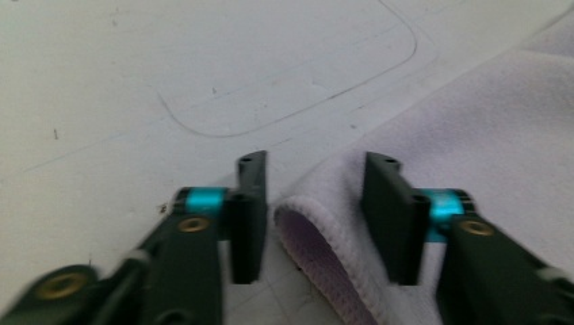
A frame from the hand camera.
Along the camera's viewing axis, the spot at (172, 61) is 14cm out.
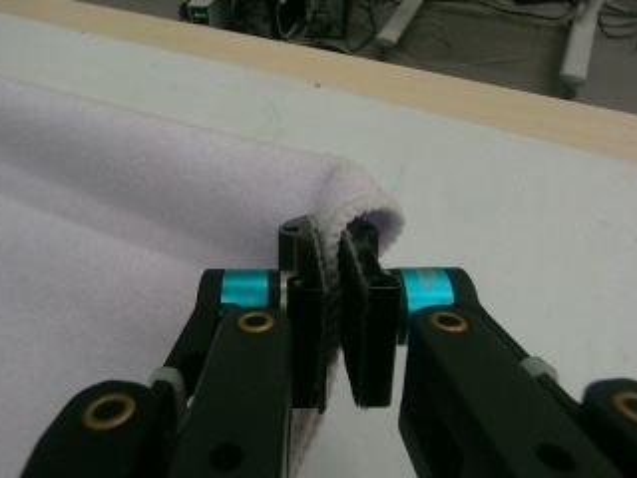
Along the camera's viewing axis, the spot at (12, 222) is 16cm out.
